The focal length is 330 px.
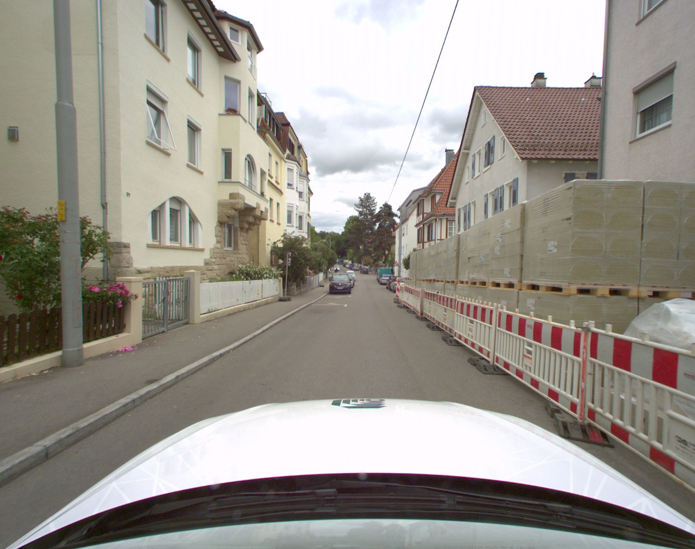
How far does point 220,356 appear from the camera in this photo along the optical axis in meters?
6.23

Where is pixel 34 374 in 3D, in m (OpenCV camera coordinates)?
(-4.34, 1.37, 4.60)

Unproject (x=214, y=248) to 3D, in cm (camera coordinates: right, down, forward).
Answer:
(-595, -116, 1471)

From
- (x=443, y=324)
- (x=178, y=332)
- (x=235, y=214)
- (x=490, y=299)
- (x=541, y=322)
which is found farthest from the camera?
(x=235, y=214)

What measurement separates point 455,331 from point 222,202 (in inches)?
477

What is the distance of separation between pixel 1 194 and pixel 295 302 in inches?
458

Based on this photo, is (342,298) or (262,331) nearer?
(262,331)

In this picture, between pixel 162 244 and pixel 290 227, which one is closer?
pixel 162 244

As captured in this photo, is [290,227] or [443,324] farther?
[290,227]

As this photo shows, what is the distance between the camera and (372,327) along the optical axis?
973 centimetres

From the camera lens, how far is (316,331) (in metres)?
9.07

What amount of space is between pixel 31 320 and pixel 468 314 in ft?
23.8

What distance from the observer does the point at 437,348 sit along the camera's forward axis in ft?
22.4

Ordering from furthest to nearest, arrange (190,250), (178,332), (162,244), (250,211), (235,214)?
(250,211) > (235,214) > (190,250) > (162,244) > (178,332)

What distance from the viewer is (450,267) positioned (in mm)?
9192

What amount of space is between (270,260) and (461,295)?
59.6ft

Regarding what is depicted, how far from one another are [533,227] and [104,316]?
7.51 meters

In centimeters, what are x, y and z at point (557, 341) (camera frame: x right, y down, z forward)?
(245, 77, 374)

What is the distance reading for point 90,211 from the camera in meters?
9.11

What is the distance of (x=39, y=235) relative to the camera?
6.14 m

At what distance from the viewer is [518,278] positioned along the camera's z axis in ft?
16.6

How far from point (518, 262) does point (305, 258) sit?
724 inches

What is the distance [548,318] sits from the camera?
421 cm
